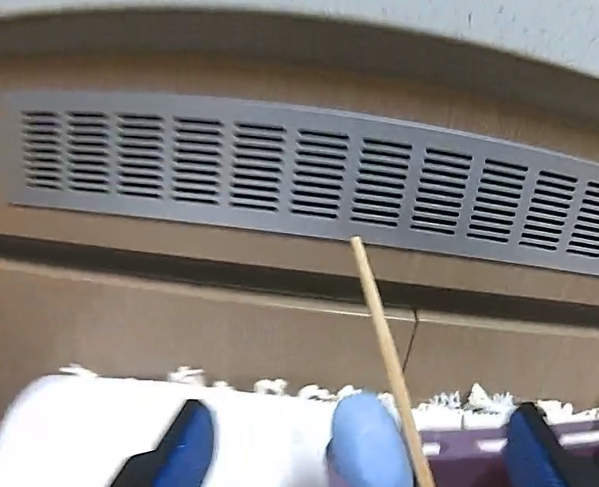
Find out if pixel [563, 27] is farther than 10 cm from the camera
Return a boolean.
True

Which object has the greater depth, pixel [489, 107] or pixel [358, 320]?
pixel [358, 320]

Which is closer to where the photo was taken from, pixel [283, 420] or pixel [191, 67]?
pixel [191, 67]

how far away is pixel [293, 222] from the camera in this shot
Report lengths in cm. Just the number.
30.3

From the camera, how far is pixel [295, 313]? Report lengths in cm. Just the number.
33.6

